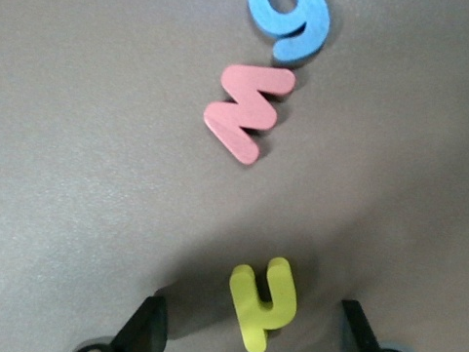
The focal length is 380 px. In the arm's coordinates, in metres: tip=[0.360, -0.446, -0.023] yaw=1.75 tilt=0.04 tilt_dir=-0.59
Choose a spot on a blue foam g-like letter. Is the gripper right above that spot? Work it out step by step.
Blue foam g-like letter: pixel (302, 28)
Spot straight below the gripper: (252, 324)
Error right in the image: about 0.023 m
Error up in the image: about 0.118 m
Image right, in the arm's axes = (cos(yaw), sin(yaw)) = (cos(1.75), sin(1.75)) = (-0.178, 0.984)
Image up, in the arm's axes = (-sin(yaw), cos(yaw)) = (-0.984, -0.178)
Move = error right * image right + error up * image up = 0.023 * (-0.178, 0.984) + 0.118 * (-0.984, -0.178) = (-0.120, 0.002) m
New position = tip + move = (0.360, -0.446) + (-0.120, 0.002) = (0.240, -0.444) m
Distance to move = sqrt((-0.120)^2 + 0.002^2) = 0.120 m
Lined up (within 0.02 m)? 0.120 >= 0.02, so no
